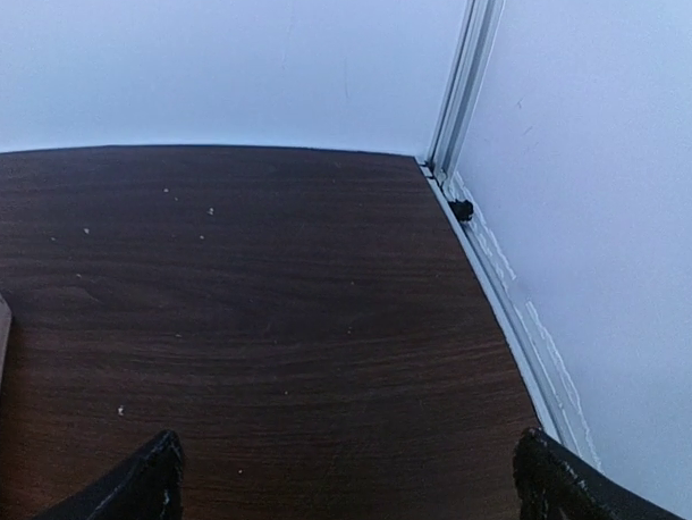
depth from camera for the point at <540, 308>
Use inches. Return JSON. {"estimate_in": 12.3}
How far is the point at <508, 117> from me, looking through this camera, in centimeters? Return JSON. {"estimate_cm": 35.6}
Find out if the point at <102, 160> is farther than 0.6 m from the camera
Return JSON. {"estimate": false}
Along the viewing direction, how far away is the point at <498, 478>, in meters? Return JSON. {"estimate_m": 0.179}
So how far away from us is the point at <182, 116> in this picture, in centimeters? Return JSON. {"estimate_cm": 40.9}
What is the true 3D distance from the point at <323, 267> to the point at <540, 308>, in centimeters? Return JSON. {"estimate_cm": 19.5}
